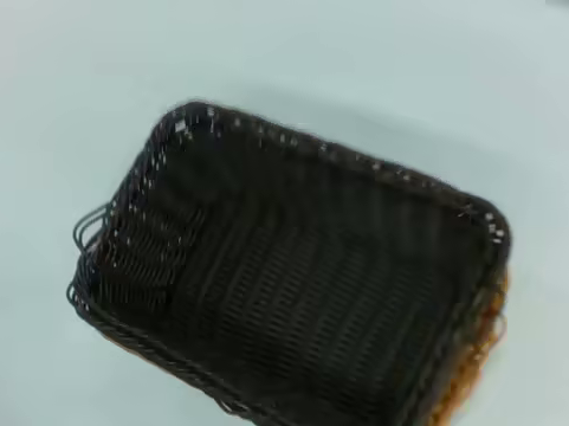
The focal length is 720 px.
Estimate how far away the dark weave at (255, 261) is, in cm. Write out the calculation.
Actual size ≈ 30.6 cm
Edges: (114, 198), (461, 353)
Apparent size = √((461 − 114)² + (353 − 198)²) = 380 px
Depth = focal length × actual size / apparent size = 720 × 30.6 / 380 = 58.0 cm
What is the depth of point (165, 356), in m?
0.565
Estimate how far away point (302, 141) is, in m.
0.556
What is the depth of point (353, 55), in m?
0.682
